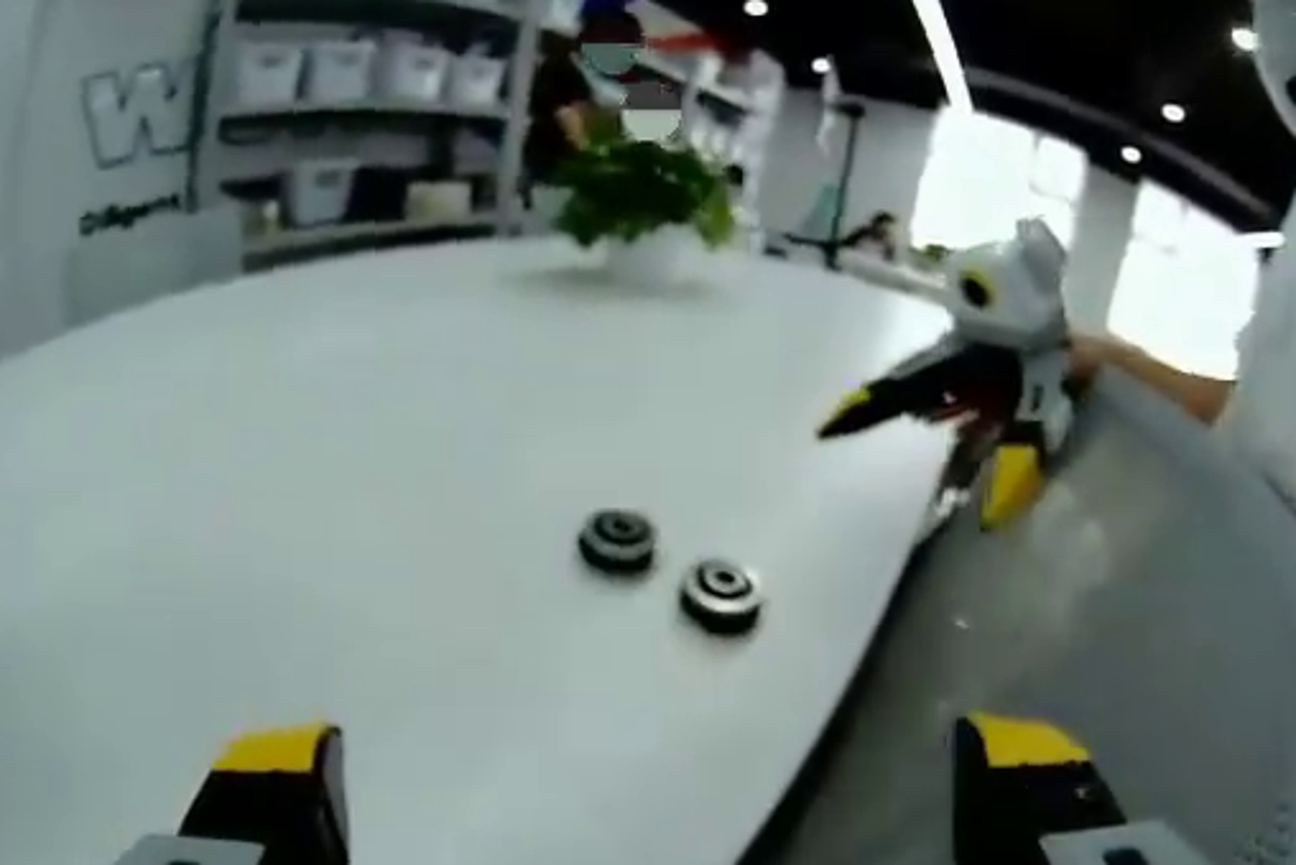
Question: What does the small metal wheel at <718, 590> measure across, in inches? Use a full sentence.
Answer: To fit around the small metal wheel at <718, 590>, the fingers should spread 1.6in.

